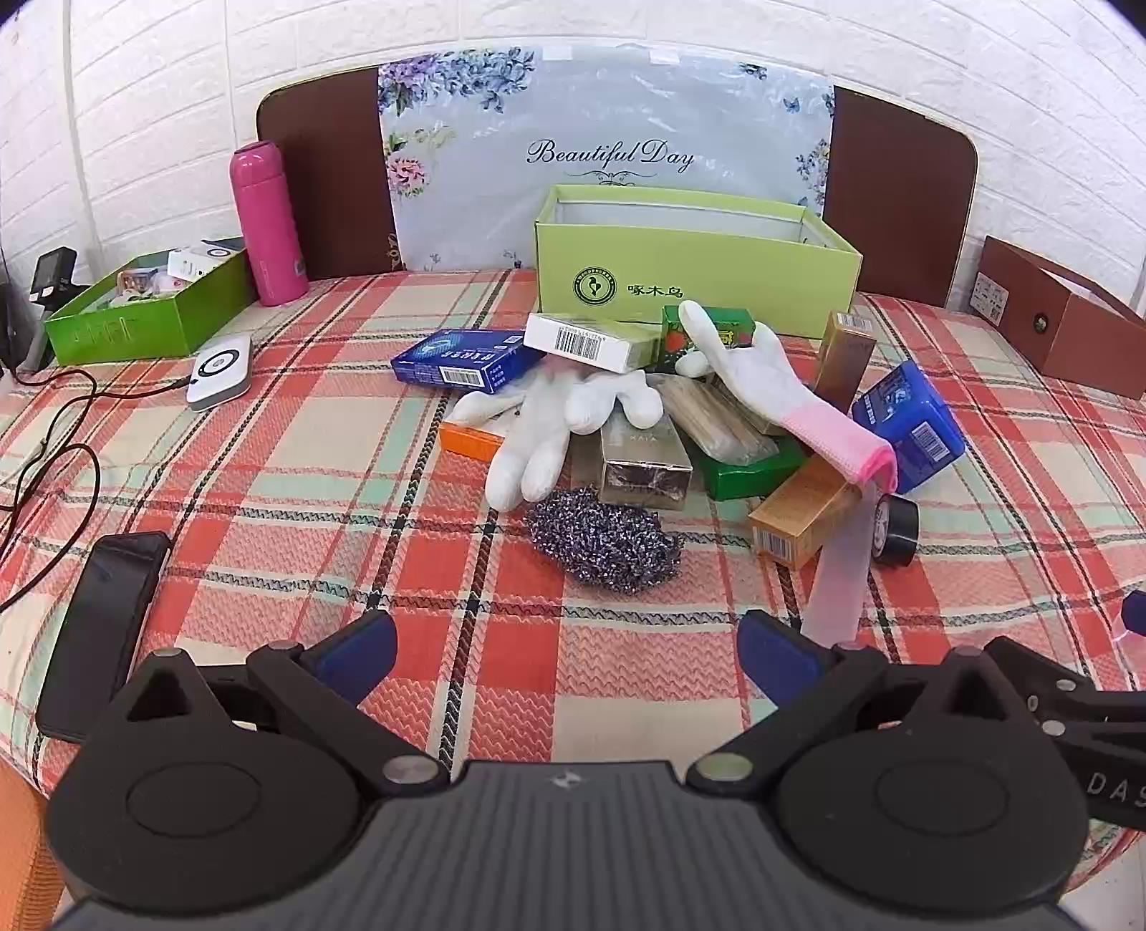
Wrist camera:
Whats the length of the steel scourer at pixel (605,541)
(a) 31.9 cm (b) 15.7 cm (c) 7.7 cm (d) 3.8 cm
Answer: c
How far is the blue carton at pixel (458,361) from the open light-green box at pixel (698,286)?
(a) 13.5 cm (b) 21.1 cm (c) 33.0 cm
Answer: b
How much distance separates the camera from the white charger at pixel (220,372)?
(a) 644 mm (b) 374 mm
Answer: b
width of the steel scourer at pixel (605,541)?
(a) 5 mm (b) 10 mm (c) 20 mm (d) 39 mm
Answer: d
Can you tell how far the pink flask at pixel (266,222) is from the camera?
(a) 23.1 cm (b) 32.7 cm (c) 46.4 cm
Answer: c
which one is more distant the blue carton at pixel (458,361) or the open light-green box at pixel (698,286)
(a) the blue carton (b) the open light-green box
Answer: b
